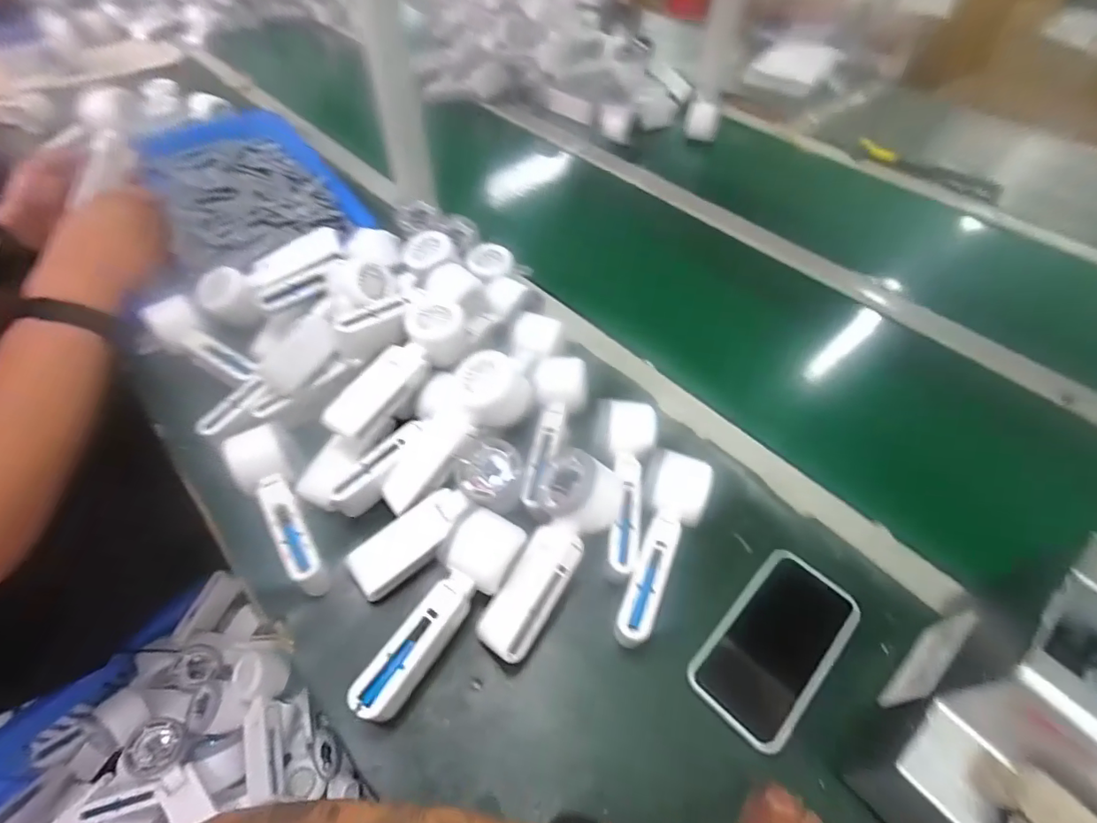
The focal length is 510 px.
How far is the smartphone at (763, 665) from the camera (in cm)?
39.9
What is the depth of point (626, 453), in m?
0.43
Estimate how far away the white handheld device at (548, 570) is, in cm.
41.2
